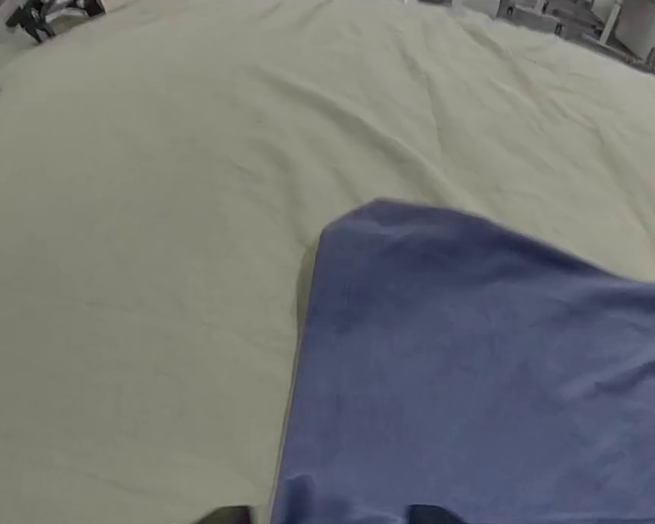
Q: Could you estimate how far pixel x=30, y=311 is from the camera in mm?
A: 212
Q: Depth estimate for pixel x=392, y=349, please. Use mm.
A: 212
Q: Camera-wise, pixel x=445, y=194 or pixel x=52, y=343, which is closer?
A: pixel x=52, y=343
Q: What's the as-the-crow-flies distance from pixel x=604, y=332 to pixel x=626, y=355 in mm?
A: 20
